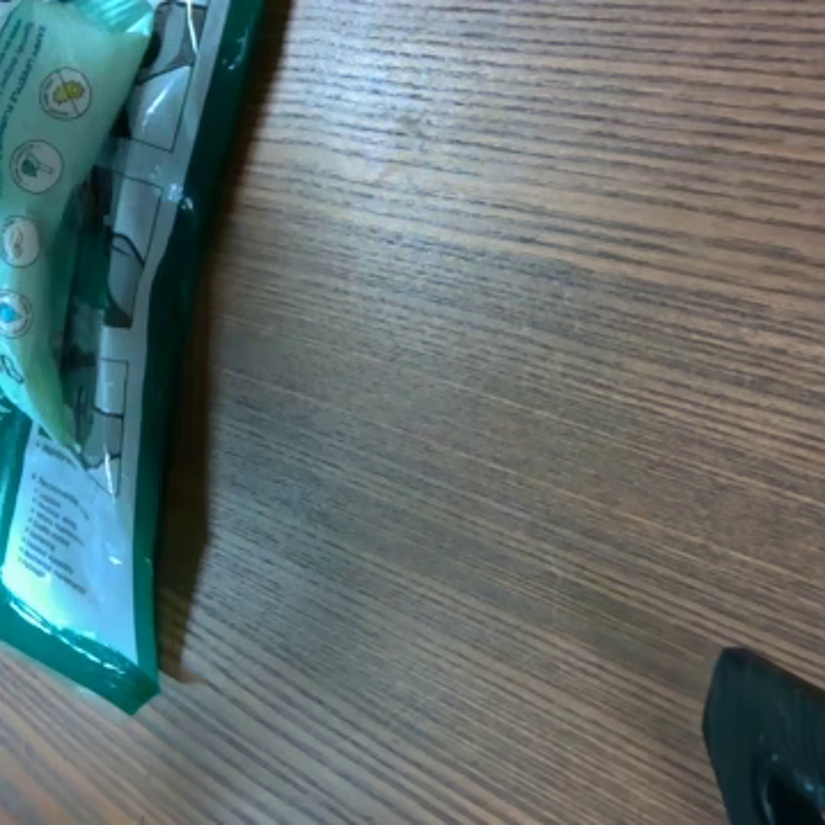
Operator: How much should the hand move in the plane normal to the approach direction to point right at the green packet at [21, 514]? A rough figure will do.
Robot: 11 cm left, 6 cm down
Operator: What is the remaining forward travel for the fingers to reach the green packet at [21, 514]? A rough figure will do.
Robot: 14 cm
